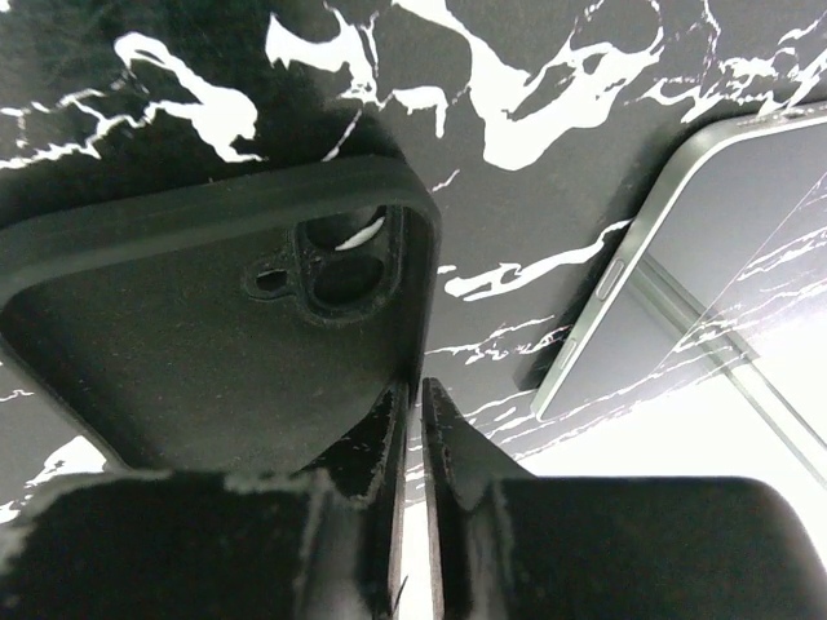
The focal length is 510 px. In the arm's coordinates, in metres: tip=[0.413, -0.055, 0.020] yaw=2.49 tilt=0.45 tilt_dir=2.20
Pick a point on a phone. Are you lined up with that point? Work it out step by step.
Phone: pixel (725, 199)
Going straight down, the gripper lands at: (402, 361)
Gap right in the image ≈ 0.097 m
Gap up in the image ≈ 0.034 m
Image right, in the arm's axes = (cos(yaw), sin(yaw)) = (cos(2.49), sin(2.49)) = (-0.795, 0.606)
Image up, in the arm's axes = (-sin(yaw), cos(yaw)) = (-0.606, -0.795)
Move = gap right × image right + gap up × image up = 0.097 × (-0.795, 0.606) + 0.034 × (-0.606, -0.795) = (-0.098, 0.032) m
Target = tip + move = (0.413, -0.055) + (-0.098, 0.032) = (0.315, -0.023) m
Distance to move = √((-0.098)² + 0.032²) = 0.103 m
Lined up (within 0.02 m)? 0.103 ≥ 0.02, so no
